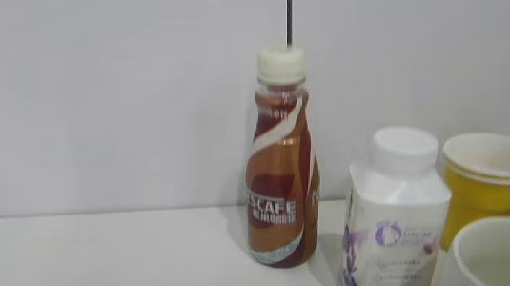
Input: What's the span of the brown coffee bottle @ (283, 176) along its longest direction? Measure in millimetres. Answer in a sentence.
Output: Taking its longest dimension, the brown coffee bottle @ (283, 176) measures about 160 millimetres.
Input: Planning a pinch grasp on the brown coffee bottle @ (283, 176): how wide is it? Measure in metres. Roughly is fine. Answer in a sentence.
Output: Width-wise, the brown coffee bottle @ (283, 176) comes in at 0.05 metres.
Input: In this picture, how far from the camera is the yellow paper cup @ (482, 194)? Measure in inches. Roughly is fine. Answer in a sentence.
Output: The yellow paper cup @ (482, 194) sits 13 inches from the camera.
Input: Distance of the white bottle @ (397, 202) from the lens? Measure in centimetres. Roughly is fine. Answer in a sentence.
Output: From where the picture was taken, the white bottle @ (397, 202) is about 28 centimetres away.
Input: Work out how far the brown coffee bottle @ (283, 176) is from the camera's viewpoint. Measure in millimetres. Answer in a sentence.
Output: In camera coordinates, the brown coffee bottle @ (283, 176) has a depth of 330 millimetres.
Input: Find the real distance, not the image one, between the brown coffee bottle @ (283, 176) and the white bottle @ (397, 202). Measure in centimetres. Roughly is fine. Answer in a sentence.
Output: The distance from the brown coffee bottle @ (283, 176) to the white bottle @ (397, 202) is 9 centimetres.
